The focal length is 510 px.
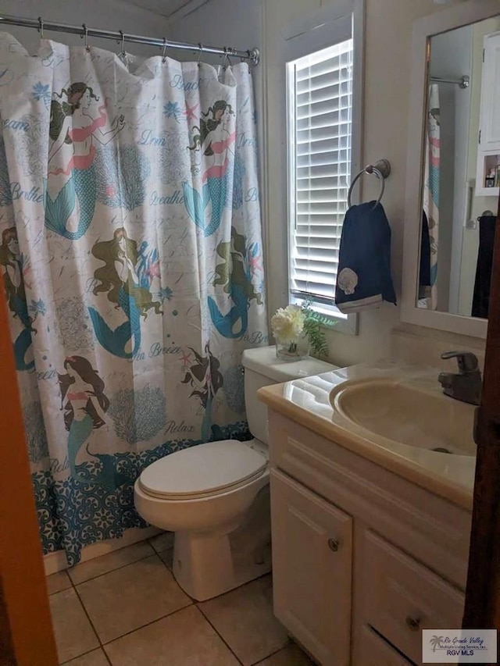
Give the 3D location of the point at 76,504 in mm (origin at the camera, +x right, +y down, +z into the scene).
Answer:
(-683, 678, 2025)

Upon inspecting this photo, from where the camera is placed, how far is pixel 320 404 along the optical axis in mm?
1356

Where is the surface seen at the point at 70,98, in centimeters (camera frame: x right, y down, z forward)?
(-62, -81, 177)

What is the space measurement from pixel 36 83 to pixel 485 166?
1403 millimetres

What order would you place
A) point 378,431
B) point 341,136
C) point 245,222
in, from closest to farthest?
point 378,431, point 341,136, point 245,222

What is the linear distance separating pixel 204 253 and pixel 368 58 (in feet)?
2.99

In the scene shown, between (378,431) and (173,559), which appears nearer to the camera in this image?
(378,431)

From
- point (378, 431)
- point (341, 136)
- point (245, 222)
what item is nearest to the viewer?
point (378, 431)

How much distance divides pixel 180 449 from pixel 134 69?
1.51 metres

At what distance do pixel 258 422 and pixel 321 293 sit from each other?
1.85ft

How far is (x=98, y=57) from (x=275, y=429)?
1.41m

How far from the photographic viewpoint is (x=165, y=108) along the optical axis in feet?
6.31

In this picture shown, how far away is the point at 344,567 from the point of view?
129 centimetres

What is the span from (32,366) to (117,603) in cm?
92

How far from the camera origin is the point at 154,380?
209cm

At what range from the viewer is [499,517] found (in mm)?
533

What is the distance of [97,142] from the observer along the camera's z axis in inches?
71.5

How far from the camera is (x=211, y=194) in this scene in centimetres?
208

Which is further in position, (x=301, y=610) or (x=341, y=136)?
(x=341, y=136)

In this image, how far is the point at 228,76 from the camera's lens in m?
2.02

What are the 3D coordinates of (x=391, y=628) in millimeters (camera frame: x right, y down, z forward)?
(324, 676, 1175)

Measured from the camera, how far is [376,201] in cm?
158

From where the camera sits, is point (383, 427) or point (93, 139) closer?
point (383, 427)
